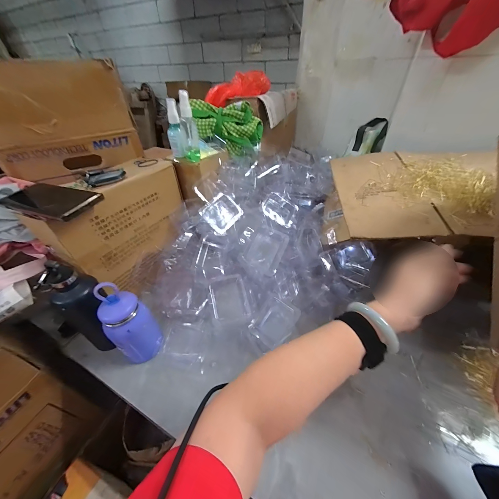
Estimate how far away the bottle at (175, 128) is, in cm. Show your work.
Edges: (171, 98), (178, 159)
Actual span ≈ 14.2 cm
Span in pixels = √((178 - 171)² + (159 - 98)²) = 61 px
Focal length ≈ 210 px
Depth = focal length · actual span / span in pixels = 210 · 14.2 / 61 = 48.9 cm
